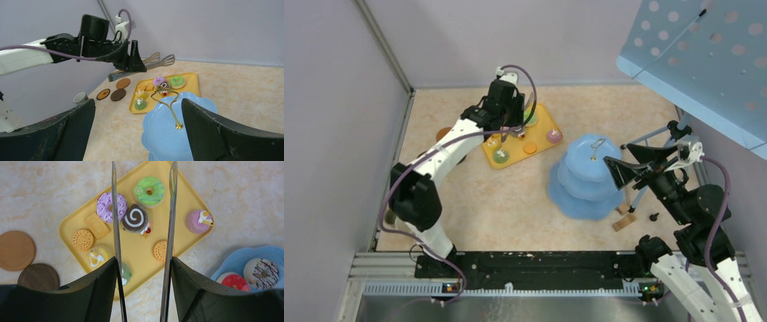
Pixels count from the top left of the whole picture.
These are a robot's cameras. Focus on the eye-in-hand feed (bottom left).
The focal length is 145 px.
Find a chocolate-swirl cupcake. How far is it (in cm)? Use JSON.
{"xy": [135, 218], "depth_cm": 30.1}
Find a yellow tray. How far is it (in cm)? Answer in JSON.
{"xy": [187, 201], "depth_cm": 34.0}
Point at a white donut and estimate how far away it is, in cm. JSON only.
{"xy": [263, 273], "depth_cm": 30.6}
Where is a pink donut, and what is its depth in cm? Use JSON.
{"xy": [106, 205], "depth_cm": 30.3}
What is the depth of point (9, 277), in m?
0.320
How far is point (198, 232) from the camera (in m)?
0.324
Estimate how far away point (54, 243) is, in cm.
32.7
